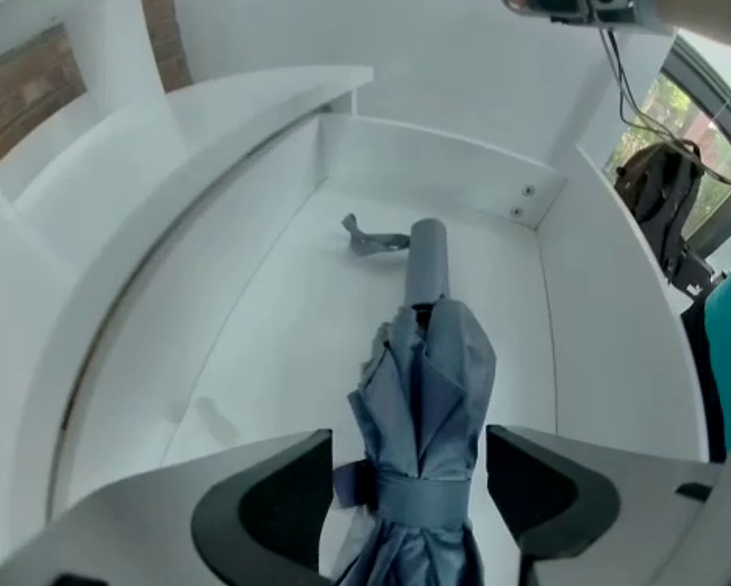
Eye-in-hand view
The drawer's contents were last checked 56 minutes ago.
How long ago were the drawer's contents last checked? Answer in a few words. 56 minutes ago
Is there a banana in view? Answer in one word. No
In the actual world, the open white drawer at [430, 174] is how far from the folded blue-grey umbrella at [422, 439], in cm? 29.0cm or so.
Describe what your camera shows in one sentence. A folded blue-grey umbrella lies in an open white drawer between the gripper's two dark-tipped jaws, with a dark bag near a window in the background.
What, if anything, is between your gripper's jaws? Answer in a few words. A folded blue-grey umbrella
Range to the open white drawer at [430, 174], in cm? The depth is 27.4cm.
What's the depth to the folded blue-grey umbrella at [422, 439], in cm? It's about 8.2cm away.
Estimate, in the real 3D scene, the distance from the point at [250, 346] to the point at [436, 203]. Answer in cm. My estimate is 26.4cm.
